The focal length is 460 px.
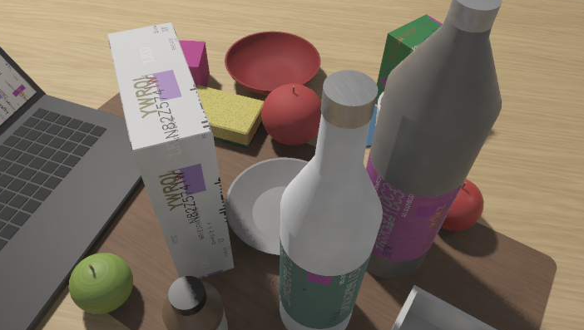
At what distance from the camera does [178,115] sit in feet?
1.151

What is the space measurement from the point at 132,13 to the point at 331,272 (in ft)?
2.239

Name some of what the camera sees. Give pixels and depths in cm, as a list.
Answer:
- box (173, 147): 33.9 cm
- bottle (433, 130): 33.0 cm

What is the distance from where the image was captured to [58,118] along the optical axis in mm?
635

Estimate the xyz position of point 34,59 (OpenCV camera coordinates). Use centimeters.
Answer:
(-41.5, -17.0, 73.9)

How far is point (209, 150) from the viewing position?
1.166 feet

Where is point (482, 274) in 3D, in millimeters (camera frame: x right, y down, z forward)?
(213, 123, 511)

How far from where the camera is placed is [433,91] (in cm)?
32.1

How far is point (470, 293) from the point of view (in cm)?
49.7

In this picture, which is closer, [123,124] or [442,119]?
[442,119]

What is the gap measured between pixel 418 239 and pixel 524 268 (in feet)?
0.546

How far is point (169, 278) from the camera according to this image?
49.9 centimetres

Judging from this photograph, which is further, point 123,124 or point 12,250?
point 123,124

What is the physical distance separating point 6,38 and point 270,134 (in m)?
0.514

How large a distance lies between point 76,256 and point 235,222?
17.7 centimetres

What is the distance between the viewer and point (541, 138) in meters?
0.652

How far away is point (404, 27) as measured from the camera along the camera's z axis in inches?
23.97
